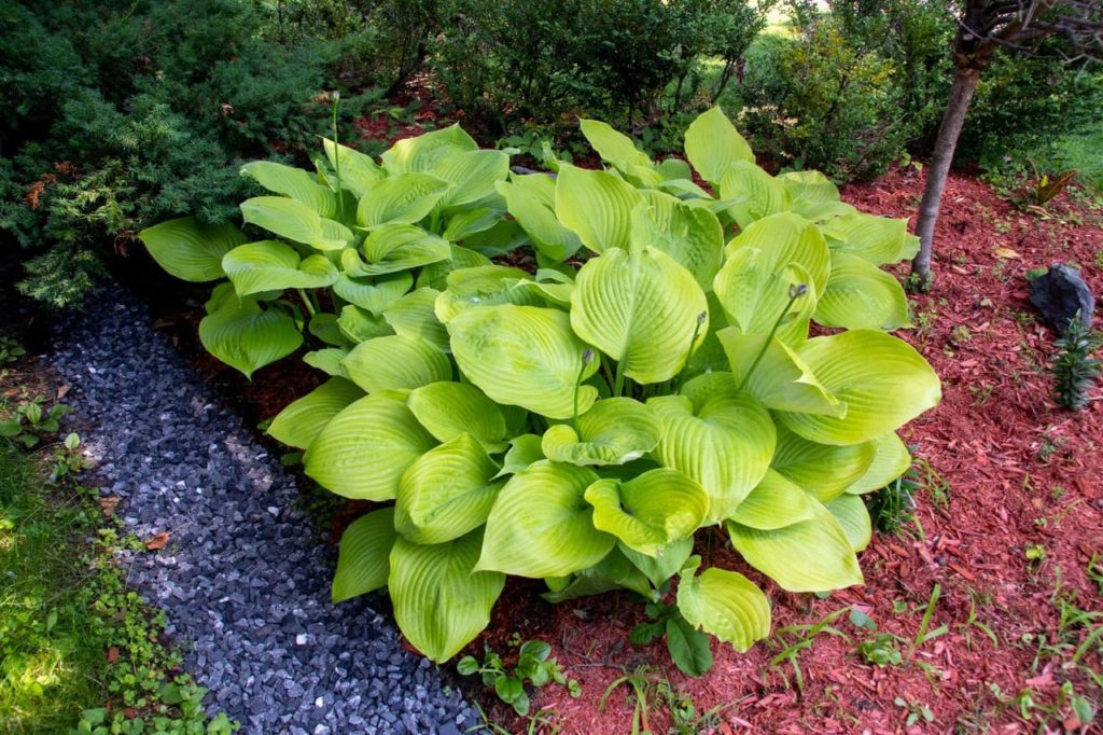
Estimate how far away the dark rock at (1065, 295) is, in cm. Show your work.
Edge pixels: (1050, 265), (1090, 326)
Real size ≈ 32.9 cm
Size in pixels = √((1090 - 1050)² + (326 - 265)²) = 73 px
Focal length ≈ 730 px
Distance = focal length × real size / size in pixels = 730 × 32.9 / 73 = 329.0 cm
